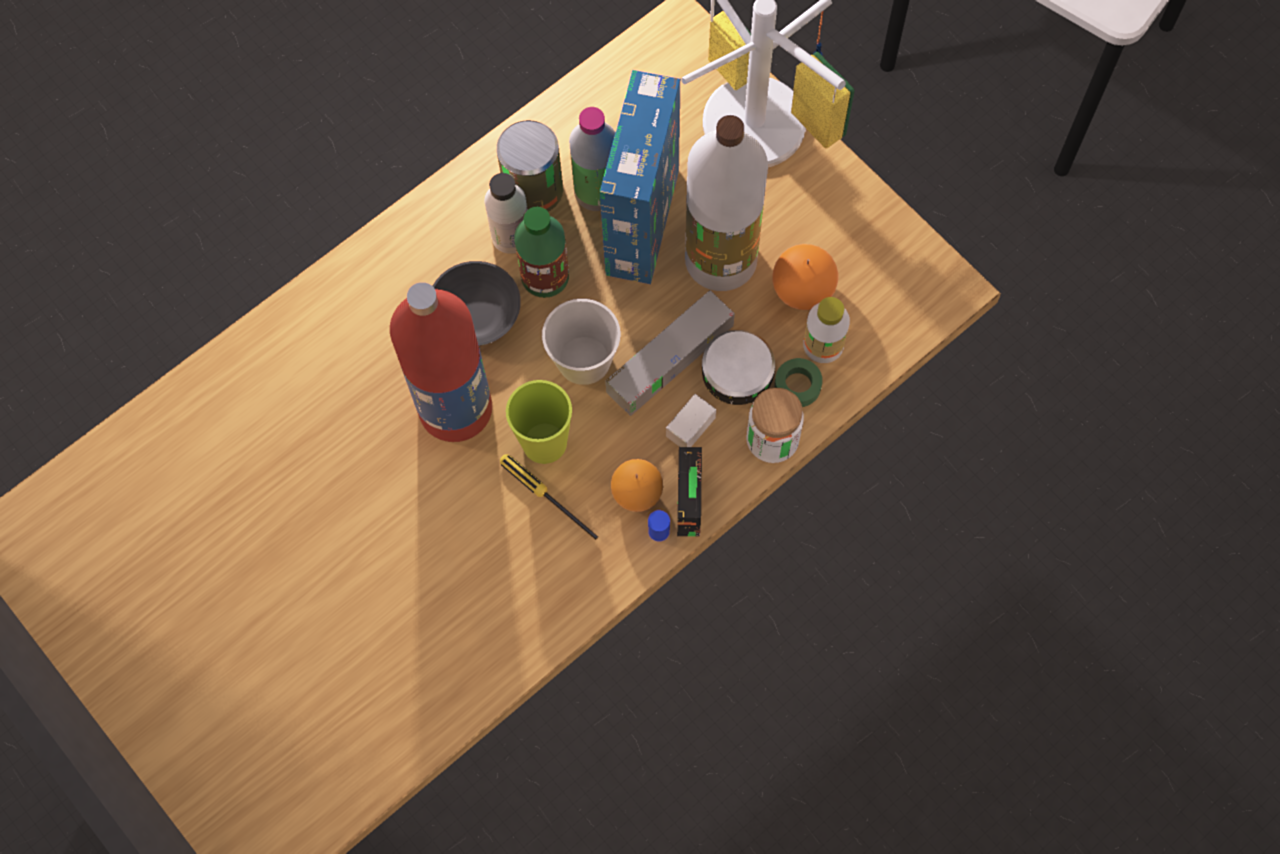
Measured from the camera, the bottle at 504,211 is 205 centimeters away.
The distance from the camera to the spot at 1202,60 is 330 centimeters.
The picture puts the cup at 540,419 at a depth of 205 centimeters.
Looking at the spot at 612,1 and the spot at 829,143, the camera sits closer to the spot at 829,143.
Of the spot at 609,47 and the box at 641,176, the one farther from the camera is the spot at 609,47.
With the spot at 716,262 set to zero depth, the spot at 203,335 sits at 107 centimeters.
